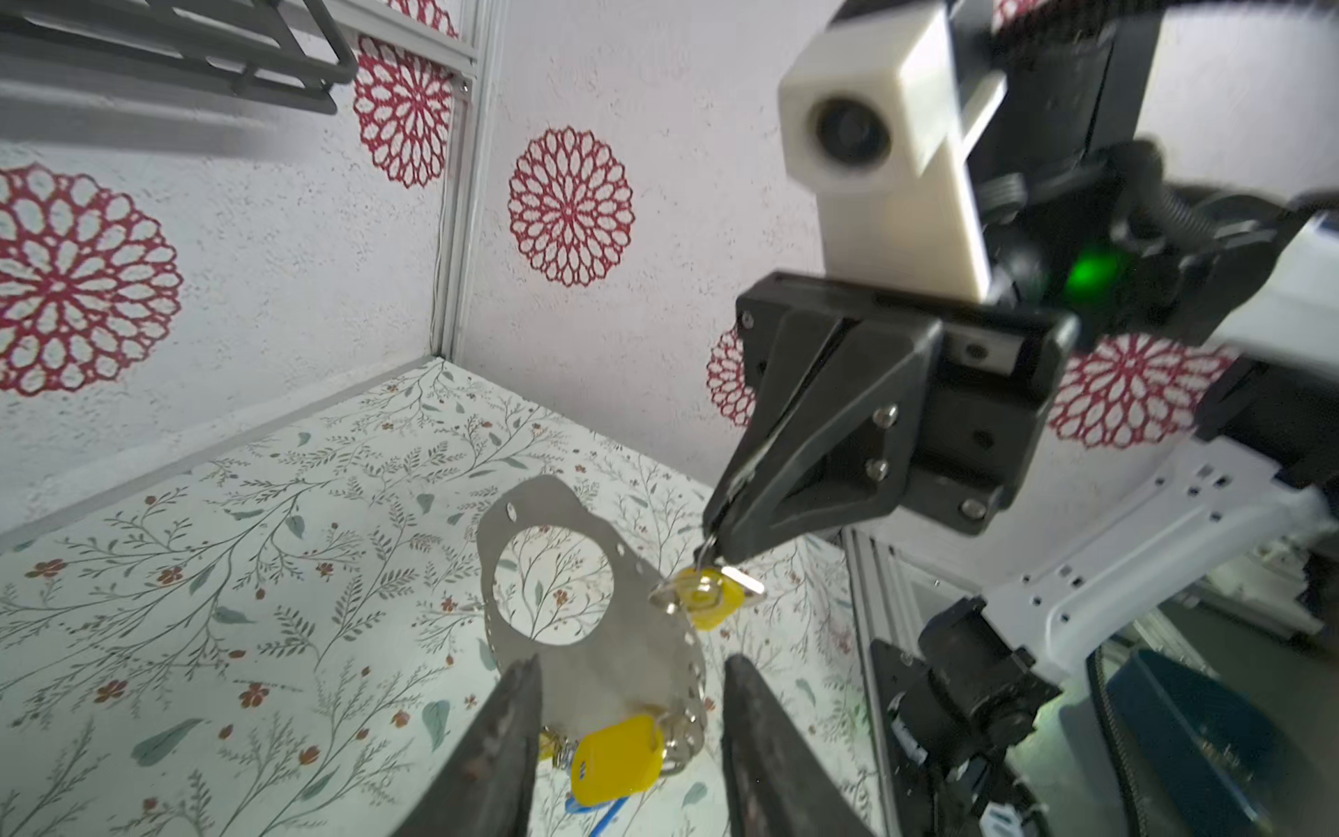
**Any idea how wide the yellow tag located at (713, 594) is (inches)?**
I'd estimate 0.7 in.

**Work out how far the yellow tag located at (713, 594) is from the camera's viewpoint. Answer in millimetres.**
144 mm.

